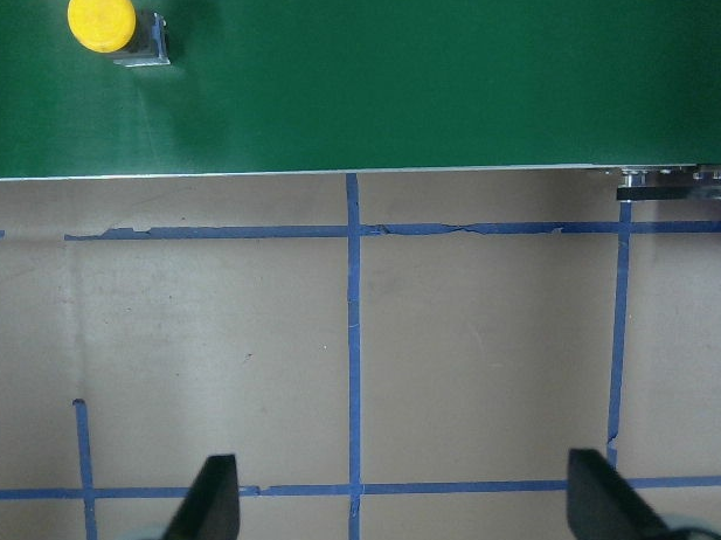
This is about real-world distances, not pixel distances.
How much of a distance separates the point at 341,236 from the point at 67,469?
13.20 inches

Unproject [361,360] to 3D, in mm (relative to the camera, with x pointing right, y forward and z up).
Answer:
(1, 493, -82)

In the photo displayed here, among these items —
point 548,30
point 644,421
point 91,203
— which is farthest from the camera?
point 644,421

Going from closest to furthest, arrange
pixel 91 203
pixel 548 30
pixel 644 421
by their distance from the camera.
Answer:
pixel 548 30 → pixel 91 203 → pixel 644 421

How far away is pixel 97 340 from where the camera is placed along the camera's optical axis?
48.6cm

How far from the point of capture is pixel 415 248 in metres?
0.479

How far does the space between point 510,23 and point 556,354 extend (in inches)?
11.19

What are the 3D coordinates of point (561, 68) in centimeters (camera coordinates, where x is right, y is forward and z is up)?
(14.3, 38.6, 14.3)

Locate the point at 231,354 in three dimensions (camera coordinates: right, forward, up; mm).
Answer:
(-116, 490, -76)

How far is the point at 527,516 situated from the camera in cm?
51.8

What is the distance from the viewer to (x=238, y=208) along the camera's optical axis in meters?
0.471

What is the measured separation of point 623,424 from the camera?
0.506m

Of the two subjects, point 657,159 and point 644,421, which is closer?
point 657,159

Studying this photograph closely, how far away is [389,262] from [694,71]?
0.884ft

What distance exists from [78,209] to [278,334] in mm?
204

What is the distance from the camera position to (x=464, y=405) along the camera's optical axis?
1.642ft

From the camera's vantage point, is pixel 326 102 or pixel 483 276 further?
pixel 483 276

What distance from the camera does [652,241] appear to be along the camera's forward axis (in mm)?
481

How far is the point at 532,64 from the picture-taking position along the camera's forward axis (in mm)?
385

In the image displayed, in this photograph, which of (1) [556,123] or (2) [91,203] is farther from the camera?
(2) [91,203]

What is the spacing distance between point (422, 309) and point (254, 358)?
0.518 ft

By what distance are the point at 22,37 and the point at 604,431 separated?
57.4 centimetres

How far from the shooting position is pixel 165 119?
38.4cm
